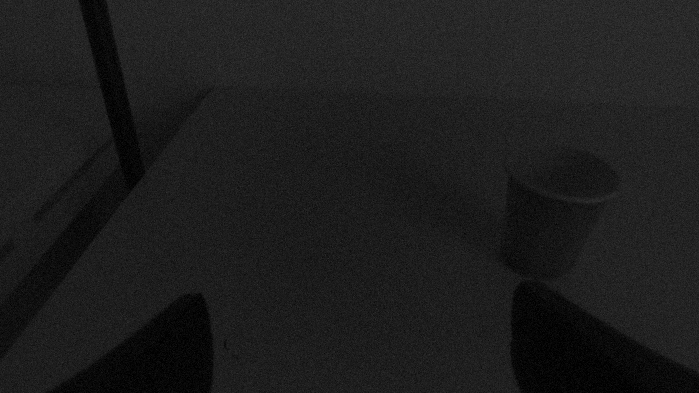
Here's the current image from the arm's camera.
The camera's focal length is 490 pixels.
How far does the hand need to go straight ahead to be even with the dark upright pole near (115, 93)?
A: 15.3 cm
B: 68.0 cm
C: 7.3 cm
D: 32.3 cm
D
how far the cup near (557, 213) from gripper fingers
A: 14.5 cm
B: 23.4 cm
B
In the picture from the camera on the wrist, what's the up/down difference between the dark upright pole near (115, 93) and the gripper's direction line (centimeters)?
0.4 cm up
